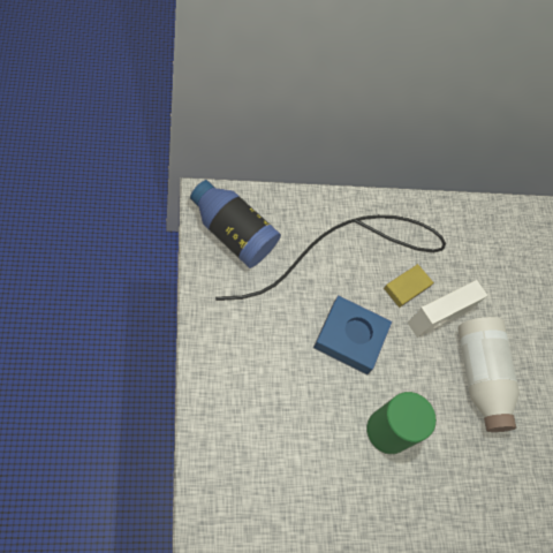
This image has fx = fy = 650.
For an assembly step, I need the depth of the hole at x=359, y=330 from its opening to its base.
approx. 0.01 m
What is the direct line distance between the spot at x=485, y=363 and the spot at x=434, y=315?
approx. 0.07 m
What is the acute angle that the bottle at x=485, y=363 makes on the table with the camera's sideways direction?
approx. 87 deg
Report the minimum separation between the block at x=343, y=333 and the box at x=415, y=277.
approx. 0.03 m
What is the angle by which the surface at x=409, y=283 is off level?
approx. 0 deg
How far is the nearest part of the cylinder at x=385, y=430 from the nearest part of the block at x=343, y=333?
approx. 0.04 m
